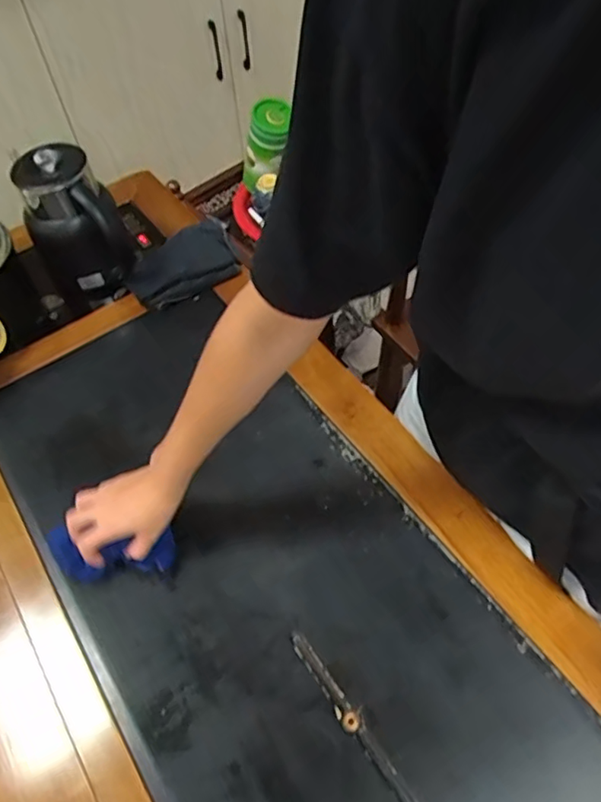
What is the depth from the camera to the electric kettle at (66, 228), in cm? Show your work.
Opposite edges: (33, 148), (114, 298)
True size across the line of sight ≈ 24.0 cm
Size in the image = sqrt((114 - 33)^2 + (298 - 148)^2) = 170 px
Focal length ≈ 560 px
Depth = focal length * true size / size in the image = 560 * 24.0 / 170 = 79.1 cm
